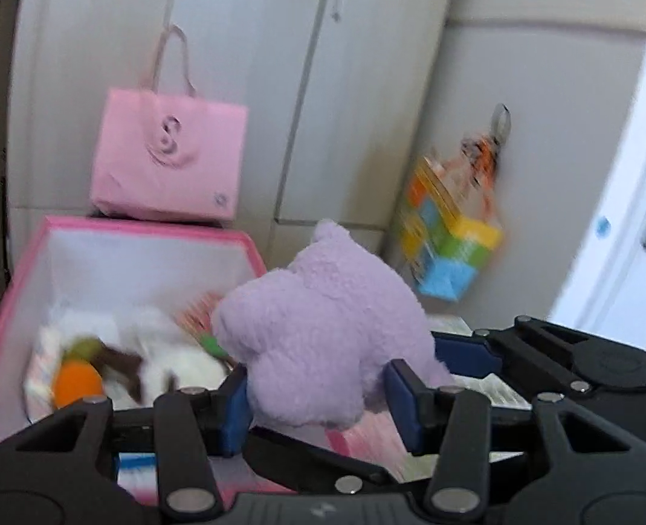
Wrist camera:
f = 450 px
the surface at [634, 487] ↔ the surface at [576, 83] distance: 862 mm
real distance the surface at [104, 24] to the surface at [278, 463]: 1004 mm
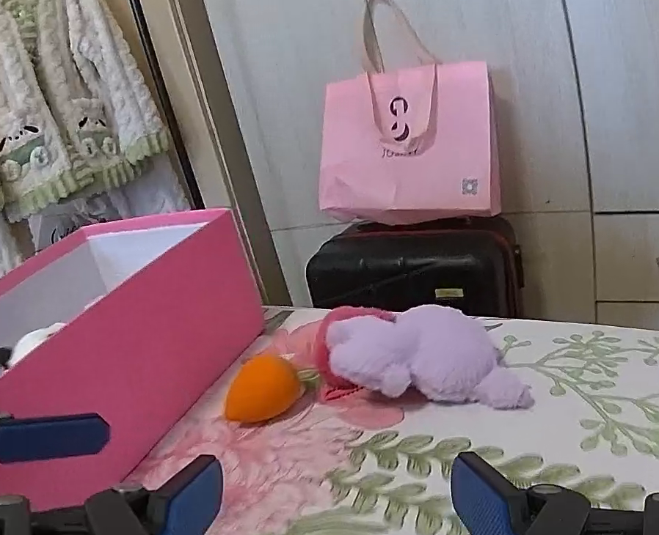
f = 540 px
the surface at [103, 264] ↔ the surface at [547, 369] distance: 433 mm
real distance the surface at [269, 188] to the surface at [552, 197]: 605 mm
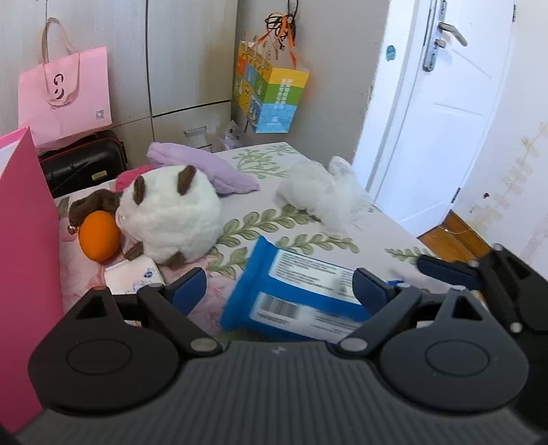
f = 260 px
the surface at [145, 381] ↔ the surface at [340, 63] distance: 629 mm
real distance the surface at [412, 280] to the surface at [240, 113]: 938 mm
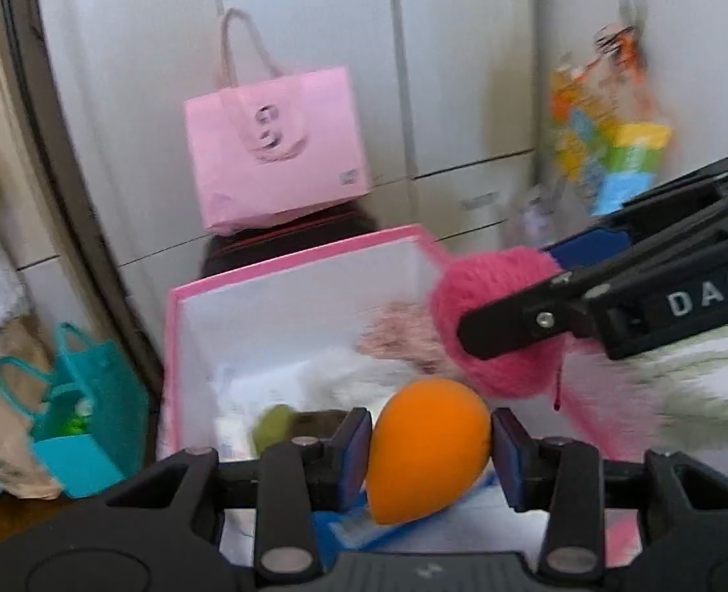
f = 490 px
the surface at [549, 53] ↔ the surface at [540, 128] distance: 206 mm
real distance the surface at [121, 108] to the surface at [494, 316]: 932 mm
